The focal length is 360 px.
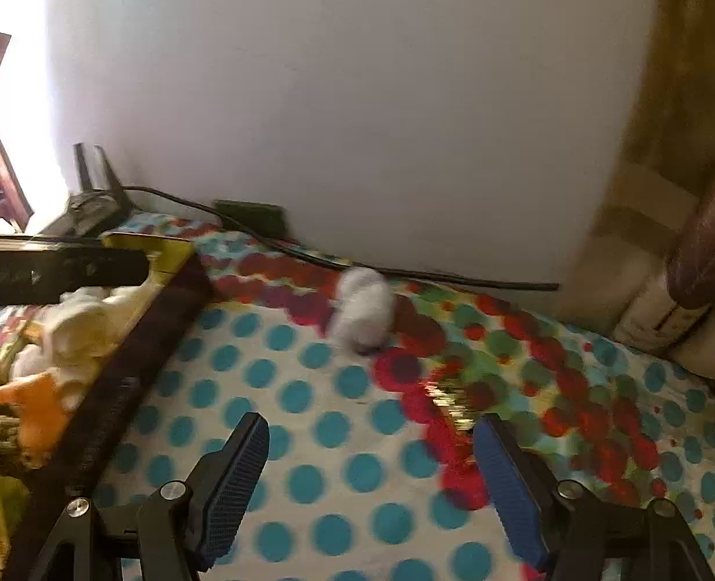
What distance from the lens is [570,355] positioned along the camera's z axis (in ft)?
0.736

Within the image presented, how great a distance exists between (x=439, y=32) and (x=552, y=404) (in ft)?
0.843

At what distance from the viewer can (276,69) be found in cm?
24.3

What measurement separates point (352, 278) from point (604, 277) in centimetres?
18.7

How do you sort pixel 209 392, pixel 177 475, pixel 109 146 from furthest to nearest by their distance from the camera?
1. pixel 109 146
2. pixel 209 392
3. pixel 177 475

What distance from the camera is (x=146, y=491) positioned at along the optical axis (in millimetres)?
176

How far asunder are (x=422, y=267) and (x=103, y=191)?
1.555 feet

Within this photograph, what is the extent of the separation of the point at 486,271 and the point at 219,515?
0.853 feet

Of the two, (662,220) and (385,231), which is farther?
(385,231)

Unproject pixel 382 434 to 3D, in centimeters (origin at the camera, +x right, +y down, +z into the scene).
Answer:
(1.5, 8.7, 20.0)

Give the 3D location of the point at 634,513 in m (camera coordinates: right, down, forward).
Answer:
(0.066, 0.052, 0.052)

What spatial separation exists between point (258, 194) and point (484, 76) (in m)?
0.239

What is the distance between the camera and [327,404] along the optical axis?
219mm

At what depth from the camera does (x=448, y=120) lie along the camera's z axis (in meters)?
0.219

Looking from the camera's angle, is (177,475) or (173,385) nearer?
(177,475)

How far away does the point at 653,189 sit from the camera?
15.1 centimetres

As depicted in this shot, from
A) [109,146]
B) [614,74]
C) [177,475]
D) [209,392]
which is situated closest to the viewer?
[614,74]

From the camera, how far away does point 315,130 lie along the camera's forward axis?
268 millimetres

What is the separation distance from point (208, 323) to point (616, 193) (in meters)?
0.316

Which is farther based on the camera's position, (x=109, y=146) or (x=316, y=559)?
(x=109, y=146)

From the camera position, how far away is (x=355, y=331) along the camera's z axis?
24.2 cm

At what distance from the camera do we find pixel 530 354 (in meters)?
0.230

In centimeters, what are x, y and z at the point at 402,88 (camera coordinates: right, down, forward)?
(2.9, -14.3, 21.8)
